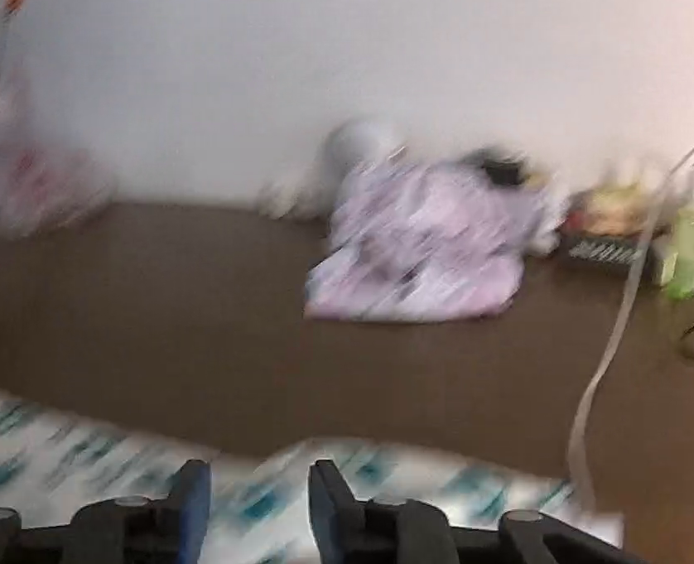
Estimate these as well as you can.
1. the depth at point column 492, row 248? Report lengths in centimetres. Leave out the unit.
55.1
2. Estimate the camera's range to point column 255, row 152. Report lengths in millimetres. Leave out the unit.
832
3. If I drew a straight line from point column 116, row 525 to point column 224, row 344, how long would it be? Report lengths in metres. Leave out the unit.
0.375
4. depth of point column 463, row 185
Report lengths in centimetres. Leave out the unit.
58.9
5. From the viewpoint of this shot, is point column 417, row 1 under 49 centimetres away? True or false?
False.
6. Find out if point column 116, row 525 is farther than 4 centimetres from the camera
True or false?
True.
